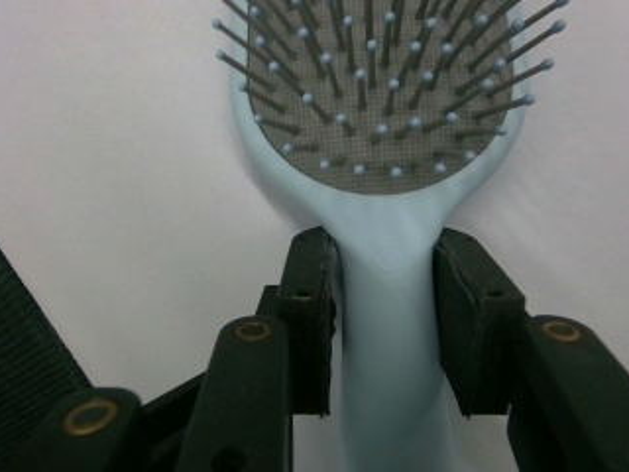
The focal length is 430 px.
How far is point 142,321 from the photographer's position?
14.3cm

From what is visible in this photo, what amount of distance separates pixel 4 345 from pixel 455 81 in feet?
0.584

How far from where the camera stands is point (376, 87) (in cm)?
9.0

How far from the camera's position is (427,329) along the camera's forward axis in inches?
3.58

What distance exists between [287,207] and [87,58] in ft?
0.262

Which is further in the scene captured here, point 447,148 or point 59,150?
point 59,150

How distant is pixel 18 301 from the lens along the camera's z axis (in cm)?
16.4

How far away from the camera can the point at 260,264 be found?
0.460 feet

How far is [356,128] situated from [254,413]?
0.202 feet

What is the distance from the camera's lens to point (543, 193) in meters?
0.131

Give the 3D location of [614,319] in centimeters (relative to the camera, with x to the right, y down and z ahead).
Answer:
(9.6, 2.7, 13.0)

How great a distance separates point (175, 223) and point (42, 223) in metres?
0.043

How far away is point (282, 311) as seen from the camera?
75 mm

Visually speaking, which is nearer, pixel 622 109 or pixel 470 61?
pixel 470 61

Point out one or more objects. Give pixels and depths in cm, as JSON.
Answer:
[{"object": "hairbrush", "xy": [380, 118], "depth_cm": 9.1}]

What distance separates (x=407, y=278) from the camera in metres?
0.091

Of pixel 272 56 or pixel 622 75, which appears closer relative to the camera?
pixel 272 56

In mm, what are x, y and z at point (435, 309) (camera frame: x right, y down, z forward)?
(27, 16, 92)
